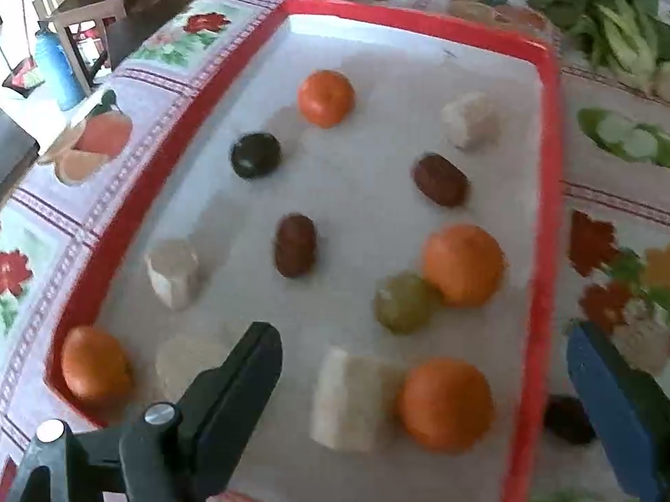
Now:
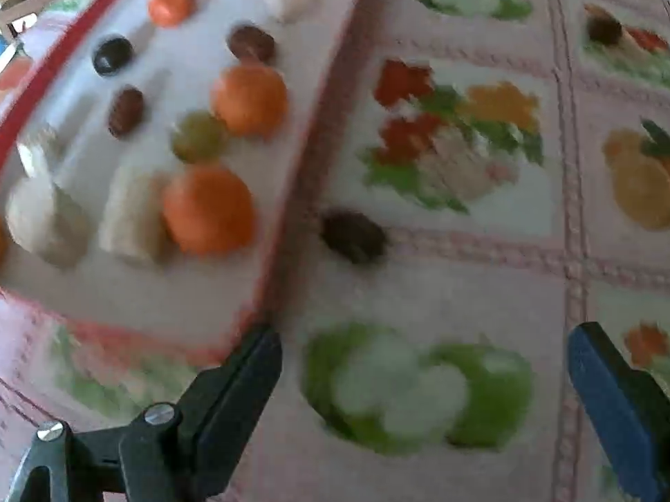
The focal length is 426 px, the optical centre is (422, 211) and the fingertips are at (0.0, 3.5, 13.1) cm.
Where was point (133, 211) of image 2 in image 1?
[360, 406]
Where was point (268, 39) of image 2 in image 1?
[461, 177]
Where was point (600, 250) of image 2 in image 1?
out of view
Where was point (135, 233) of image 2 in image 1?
[368, 433]
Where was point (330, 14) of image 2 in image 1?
[518, 151]
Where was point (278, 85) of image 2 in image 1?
[496, 251]
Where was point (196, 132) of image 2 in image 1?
[406, 299]
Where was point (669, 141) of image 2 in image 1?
out of view
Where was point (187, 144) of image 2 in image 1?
[395, 312]
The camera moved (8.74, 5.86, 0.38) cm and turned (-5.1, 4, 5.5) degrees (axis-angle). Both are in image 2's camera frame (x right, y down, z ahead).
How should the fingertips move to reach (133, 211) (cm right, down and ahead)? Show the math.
Match in image 1: (360, 406)
Lens distortion: too large to triangulate
Estimated depth: about 13.7 cm
Right of the camera: about -11.2 cm
Down from the camera: about 0.0 cm
From the fingertips = (right, down, depth) - fingertips = (-11.2, 0.0, 13.7) - (0.0, 3.5, 13.1) = (-11.2, -3.5, 0.6) cm
Would closing now pinch that exact spot? no
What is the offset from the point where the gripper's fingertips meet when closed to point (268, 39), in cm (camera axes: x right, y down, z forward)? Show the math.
Match in image 1: (461, 177)
Lens distortion: too large to triangulate
Estimated depth: about 20.9 cm
Right of the camera: about -8.5 cm
Down from the camera: about -9.4 cm
From the fingertips = (right, down, depth) - fingertips = (-8.5, -9.4, 20.9) - (0.0, 3.5, 13.1) = (-8.5, -12.9, 7.8) cm
Would closing now pinch that exact spot? no
